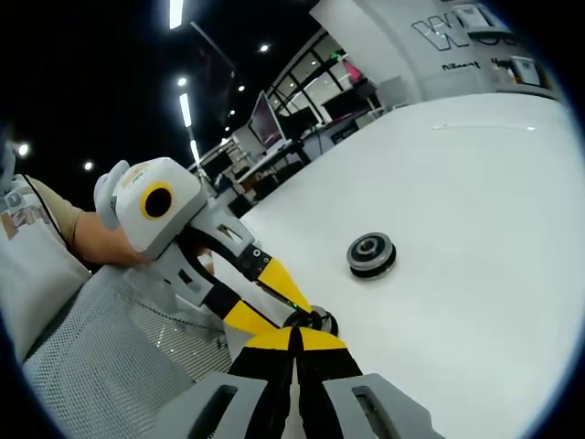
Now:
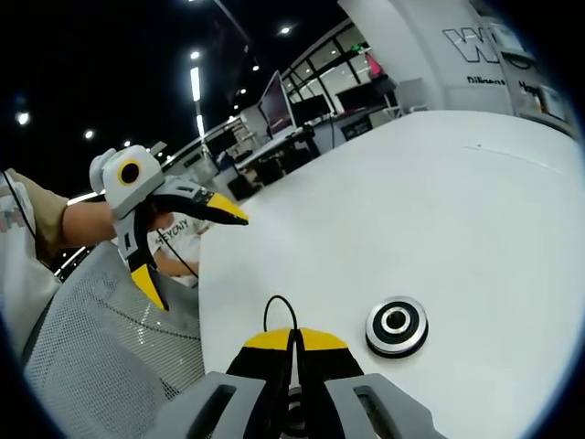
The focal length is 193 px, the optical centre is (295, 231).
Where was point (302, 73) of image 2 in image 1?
[286, 88]
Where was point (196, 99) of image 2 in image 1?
[187, 125]
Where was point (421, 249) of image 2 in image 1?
[392, 209]
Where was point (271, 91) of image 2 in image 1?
[260, 109]
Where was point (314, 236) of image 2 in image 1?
[309, 220]
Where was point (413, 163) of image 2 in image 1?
[388, 152]
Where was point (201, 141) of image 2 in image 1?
[197, 166]
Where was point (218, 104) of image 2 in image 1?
[210, 128]
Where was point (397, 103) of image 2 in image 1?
[380, 104]
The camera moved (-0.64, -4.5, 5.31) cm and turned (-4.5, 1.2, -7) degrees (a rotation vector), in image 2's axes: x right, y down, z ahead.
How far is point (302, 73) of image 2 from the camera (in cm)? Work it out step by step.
Match in image 1: (286, 88)
Lens distortion: too large to triangulate
Estimated depth ≈ 288.0 cm
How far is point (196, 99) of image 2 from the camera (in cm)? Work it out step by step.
Match in image 1: (187, 125)
Lens distortion: too large to triangulate
Estimated depth ≈ 225.8 cm
